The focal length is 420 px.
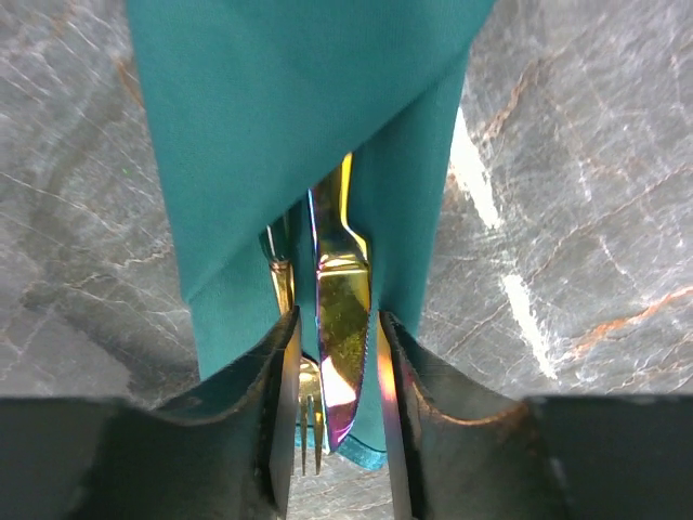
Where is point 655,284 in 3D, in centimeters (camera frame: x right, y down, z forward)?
(11.9, 0.9, 16.0)

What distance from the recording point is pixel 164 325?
0.175 metres

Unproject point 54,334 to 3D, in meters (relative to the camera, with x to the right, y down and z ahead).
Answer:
(-0.123, 0.031, 0.178)

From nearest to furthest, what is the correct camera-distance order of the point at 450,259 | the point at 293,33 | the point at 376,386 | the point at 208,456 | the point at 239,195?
the point at 208,456 → the point at 293,33 → the point at 239,195 → the point at 450,259 → the point at 376,386

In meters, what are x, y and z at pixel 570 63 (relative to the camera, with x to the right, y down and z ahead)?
(0.062, -0.054, 0.115)

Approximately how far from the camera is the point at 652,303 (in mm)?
165

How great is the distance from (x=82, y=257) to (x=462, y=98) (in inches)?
5.61

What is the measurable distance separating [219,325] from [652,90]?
0.533ft

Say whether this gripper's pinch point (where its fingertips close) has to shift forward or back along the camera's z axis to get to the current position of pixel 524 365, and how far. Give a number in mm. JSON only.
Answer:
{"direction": "forward", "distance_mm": 37}

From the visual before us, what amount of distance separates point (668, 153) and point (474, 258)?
0.219 ft

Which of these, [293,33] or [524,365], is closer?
[293,33]

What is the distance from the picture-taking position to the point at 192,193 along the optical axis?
0.134 meters

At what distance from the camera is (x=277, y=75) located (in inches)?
4.40

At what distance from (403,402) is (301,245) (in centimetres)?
8.2

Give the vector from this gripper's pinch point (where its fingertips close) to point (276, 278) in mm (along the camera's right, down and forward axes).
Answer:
(-22, -14, 2)

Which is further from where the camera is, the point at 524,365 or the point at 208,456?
the point at 524,365

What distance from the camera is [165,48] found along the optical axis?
0.364ft

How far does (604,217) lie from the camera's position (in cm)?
14.3

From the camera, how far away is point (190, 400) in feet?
0.244

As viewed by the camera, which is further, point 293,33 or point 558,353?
point 558,353

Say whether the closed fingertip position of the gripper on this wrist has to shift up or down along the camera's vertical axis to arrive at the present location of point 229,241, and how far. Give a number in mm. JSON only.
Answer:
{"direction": "up", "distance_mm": 27}

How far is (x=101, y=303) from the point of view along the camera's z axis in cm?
16.8

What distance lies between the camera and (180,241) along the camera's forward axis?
144mm

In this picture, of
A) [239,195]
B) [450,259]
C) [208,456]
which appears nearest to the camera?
[208,456]

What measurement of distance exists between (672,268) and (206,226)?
0.554 ft

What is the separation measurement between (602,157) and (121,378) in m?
0.213

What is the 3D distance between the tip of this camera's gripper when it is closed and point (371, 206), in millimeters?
42
